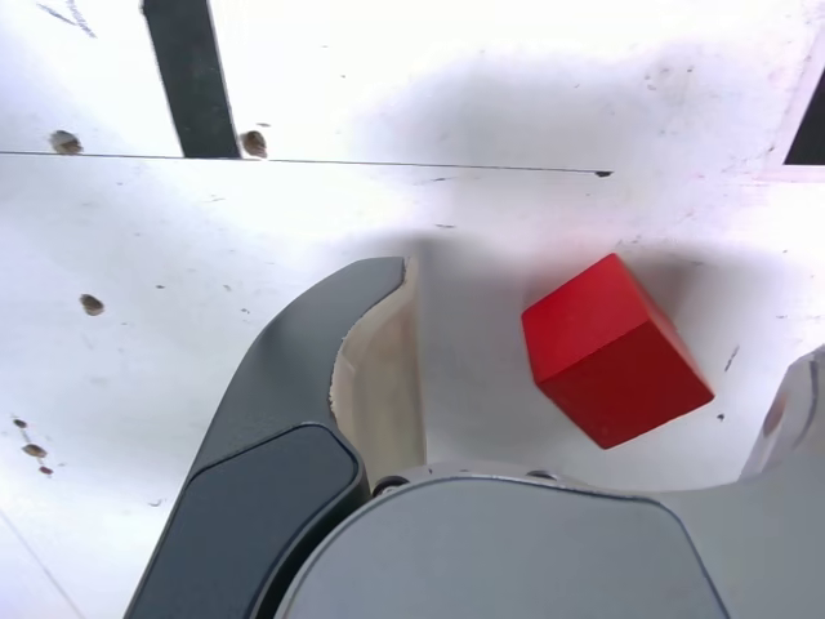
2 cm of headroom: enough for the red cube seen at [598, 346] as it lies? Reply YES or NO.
NO
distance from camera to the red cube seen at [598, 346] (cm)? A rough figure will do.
Roughly 14 cm from the viewpoint.
